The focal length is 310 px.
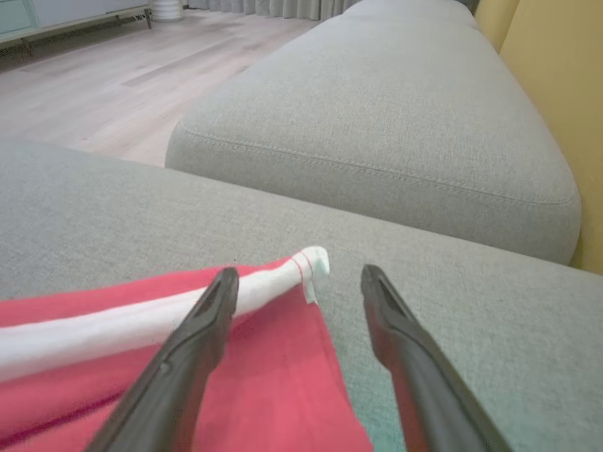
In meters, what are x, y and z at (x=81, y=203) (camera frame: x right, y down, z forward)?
(-0.160, -0.017, 0.221)

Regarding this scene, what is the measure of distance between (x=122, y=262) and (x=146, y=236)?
2.4 cm

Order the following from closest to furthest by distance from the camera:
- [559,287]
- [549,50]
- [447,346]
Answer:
[447,346] < [559,287] < [549,50]

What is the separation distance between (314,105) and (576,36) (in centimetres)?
51.0

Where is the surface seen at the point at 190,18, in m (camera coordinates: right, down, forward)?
(-1.050, -1.952, 3.001)

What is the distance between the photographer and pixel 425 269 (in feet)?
0.62

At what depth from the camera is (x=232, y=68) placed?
179.3 cm

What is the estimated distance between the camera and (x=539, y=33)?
2.441ft

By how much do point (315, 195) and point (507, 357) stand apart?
0.897 feet

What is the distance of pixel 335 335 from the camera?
144 mm

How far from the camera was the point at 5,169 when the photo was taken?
0.26 m

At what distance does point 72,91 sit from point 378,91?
63.09 inches

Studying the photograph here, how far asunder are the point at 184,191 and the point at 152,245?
68 mm

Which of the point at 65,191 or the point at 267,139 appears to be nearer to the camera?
the point at 65,191

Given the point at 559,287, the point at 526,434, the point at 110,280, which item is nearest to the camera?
the point at 526,434

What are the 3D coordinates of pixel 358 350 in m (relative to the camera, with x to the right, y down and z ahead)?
(0.026, 0.057, 0.138)

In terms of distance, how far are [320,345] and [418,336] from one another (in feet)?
0.22

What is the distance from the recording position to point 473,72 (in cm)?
59.2

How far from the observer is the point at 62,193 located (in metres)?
0.23

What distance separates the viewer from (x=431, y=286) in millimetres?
175

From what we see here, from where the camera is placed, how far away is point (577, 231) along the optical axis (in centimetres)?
35.6

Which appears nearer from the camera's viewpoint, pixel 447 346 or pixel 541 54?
pixel 447 346

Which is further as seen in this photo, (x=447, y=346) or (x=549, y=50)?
(x=549, y=50)
